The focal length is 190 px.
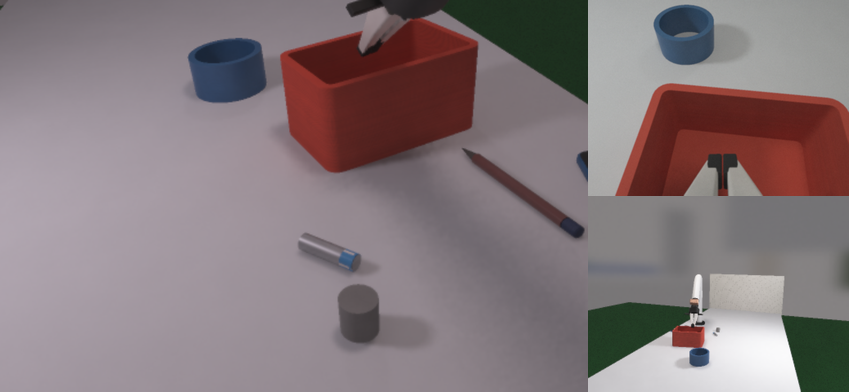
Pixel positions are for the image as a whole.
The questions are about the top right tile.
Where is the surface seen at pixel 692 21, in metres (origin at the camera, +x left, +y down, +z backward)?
(0.045, -0.134, -0.333)

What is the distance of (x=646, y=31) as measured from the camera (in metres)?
0.351

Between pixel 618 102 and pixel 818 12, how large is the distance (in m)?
0.412

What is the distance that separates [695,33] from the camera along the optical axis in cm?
35.0

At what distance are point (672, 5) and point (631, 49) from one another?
144 millimetres

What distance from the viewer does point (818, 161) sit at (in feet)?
0.611

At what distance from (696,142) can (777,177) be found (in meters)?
0.099

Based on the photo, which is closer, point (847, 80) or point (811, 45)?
point (847, 80)

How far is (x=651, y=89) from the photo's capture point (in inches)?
10.91

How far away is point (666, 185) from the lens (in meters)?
0.203

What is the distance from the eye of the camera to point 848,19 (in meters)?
0.378

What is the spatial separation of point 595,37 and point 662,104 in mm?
267

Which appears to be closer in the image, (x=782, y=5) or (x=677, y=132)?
(x=677, y=132)

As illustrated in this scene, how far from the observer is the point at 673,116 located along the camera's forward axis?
20.6 centimetres

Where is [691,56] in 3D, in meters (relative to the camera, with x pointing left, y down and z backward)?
(0.041, -0.063, -0.292)

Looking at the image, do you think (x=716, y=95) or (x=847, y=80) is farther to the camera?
(x=847, y=80)

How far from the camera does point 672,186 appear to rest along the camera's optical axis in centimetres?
20.2
